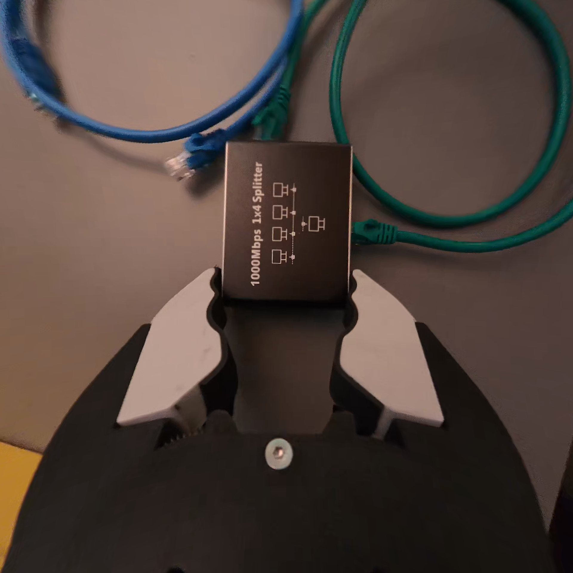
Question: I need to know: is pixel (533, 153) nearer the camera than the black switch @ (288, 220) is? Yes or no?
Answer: no

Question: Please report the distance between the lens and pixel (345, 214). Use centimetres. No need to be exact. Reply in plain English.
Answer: The depth of pixel (345, 214) is 12 cm.

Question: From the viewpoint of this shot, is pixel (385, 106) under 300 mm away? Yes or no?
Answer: yes

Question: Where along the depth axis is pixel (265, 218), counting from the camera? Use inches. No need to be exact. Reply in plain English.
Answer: Pixel (265, 218) appears at a camera distance of 5 in.

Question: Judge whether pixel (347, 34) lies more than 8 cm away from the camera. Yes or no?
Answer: yes

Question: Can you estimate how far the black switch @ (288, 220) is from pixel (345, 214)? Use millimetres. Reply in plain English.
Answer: The actual distance between pixel (345, 214) and the black switch @ (288, 220) is close to 29 mm.

